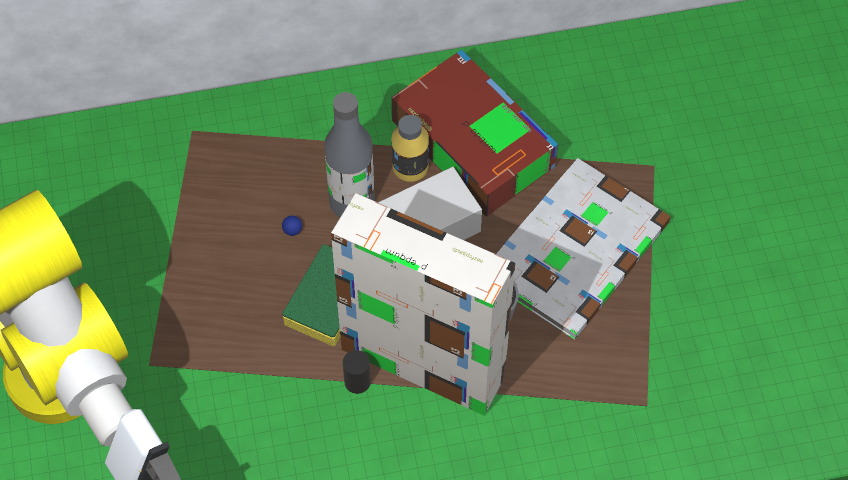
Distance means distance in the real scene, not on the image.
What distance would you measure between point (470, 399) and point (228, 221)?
41.3 centimetres

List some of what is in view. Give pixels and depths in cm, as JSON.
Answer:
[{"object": "ball", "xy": [291, 225], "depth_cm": 228.4}, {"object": "cylinder", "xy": [356, 371], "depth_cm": 214.7}]

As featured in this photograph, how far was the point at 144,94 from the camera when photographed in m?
2.69

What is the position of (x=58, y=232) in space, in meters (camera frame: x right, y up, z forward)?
(-0.366, 0.008, 1.769)

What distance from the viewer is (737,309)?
2.25m

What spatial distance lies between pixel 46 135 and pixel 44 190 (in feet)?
0.28

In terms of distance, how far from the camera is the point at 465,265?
1.94 meters

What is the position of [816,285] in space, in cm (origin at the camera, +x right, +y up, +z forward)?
(50.4, -5.8, 227.0)

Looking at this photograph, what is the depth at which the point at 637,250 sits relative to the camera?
2.28 m

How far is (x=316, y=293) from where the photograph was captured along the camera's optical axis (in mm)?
2228

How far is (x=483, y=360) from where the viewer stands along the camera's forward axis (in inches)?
80.63

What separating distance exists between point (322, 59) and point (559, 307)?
0.68 meters

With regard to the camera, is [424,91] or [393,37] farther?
[393,37]

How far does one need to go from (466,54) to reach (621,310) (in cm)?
41.1

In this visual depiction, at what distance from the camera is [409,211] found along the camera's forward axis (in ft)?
7.40

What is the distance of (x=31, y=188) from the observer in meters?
2.34

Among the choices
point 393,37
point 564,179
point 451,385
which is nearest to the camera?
point 451,385

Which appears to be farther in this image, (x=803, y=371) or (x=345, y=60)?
(x=345, y=60)
